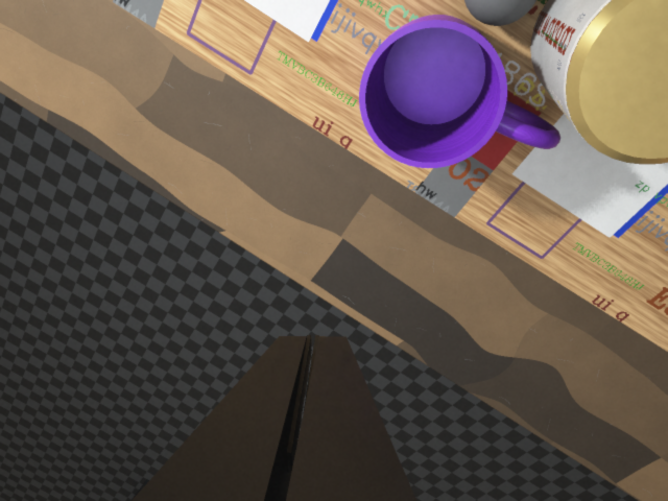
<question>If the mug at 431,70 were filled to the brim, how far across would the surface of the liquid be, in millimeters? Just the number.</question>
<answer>67</answer>
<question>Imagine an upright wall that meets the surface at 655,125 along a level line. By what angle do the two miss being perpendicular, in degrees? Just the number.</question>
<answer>0</answer>
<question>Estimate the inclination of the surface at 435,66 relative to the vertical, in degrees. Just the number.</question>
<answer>90</answer>
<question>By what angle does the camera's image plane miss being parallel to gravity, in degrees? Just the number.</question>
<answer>58</answer>
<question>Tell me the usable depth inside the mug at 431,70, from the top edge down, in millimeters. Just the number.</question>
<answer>62</answer>
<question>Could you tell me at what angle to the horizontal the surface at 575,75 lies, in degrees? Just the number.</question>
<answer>43</answer>
